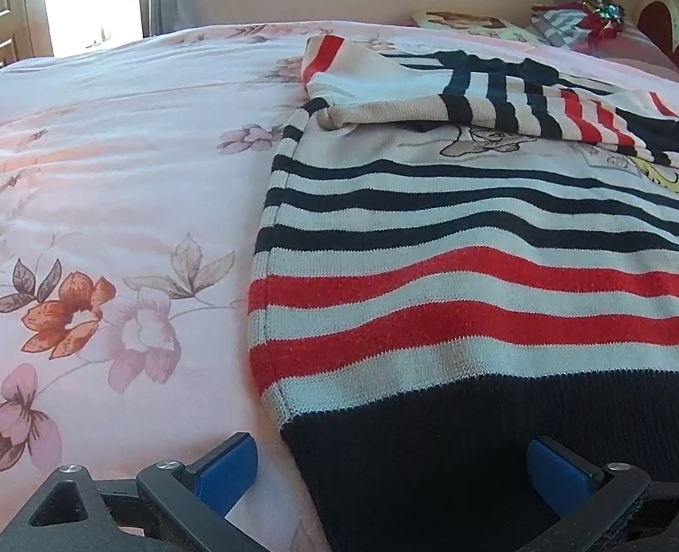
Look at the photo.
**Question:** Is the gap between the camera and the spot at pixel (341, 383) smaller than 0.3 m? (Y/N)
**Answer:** Y

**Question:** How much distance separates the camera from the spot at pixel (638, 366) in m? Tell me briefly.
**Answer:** I'd say 0.160 m.

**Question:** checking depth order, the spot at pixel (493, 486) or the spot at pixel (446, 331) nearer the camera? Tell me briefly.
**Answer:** It looks like the spot at pixel (493, 486) is nearer.

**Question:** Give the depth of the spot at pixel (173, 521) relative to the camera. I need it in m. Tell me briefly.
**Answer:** Close to 0.072 m.

